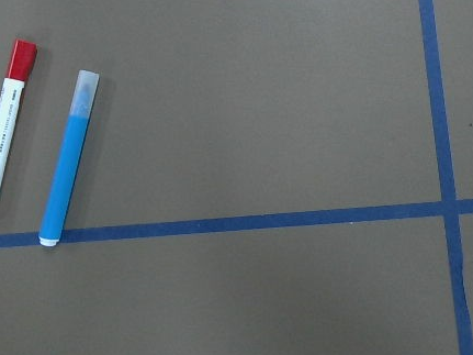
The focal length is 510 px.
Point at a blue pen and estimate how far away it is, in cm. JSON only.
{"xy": [86, 88], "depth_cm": 38.3}
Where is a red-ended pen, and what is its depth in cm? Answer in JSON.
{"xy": [22, 59], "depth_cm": 39.0}
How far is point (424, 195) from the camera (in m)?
0.36
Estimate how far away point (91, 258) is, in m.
0.38
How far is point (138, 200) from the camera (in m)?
0.38
